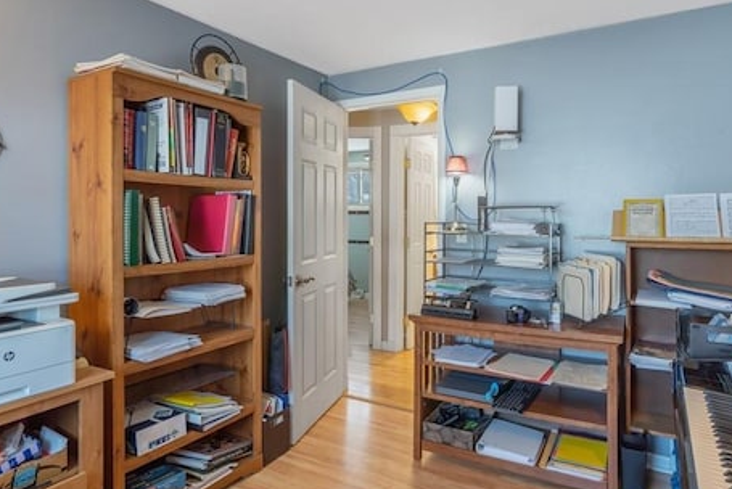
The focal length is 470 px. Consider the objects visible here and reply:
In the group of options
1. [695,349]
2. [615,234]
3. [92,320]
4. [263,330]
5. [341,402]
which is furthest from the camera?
[341,402]

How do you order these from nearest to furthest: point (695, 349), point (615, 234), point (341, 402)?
point (695, 349), point (615, 234), point (341, 402)

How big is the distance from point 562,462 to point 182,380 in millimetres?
1769

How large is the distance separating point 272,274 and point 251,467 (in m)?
1.05

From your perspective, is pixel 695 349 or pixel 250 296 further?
pixel 250 296

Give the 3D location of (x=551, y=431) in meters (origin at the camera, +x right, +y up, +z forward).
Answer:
(0.95, -0.95, 2.33)

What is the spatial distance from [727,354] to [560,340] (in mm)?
660

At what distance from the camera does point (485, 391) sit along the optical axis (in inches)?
88.3

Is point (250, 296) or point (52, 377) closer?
point (52, 377)

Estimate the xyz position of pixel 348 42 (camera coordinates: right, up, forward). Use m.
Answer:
(-0.09, 1.11, 2.56)

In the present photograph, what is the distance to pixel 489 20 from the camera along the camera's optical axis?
2207 millimetres

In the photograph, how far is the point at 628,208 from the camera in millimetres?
2105

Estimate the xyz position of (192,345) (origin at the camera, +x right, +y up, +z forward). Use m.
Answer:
(-0.71, -0.41, 1.98)

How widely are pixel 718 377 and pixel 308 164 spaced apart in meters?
2.06

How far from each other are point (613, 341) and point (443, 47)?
1776mm

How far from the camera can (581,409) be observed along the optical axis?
2106 mm

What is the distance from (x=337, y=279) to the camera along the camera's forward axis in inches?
118

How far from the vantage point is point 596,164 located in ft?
7.56

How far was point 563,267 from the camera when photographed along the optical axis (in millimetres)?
2114

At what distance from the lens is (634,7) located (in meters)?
2.04

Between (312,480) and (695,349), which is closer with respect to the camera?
(695,349)

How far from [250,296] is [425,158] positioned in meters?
2.57

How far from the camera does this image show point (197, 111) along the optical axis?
2014 mm
